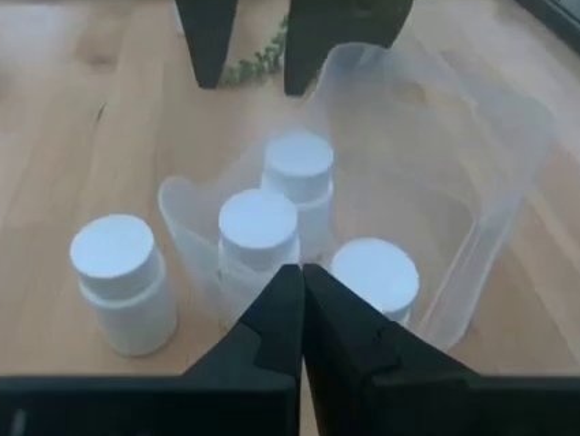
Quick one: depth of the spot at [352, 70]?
438 mm.

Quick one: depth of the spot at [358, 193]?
322 mm.

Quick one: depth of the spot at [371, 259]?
189 mm.

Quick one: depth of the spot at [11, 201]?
293 mm.

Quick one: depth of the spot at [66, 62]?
420 mm.

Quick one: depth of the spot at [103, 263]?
184 mm.

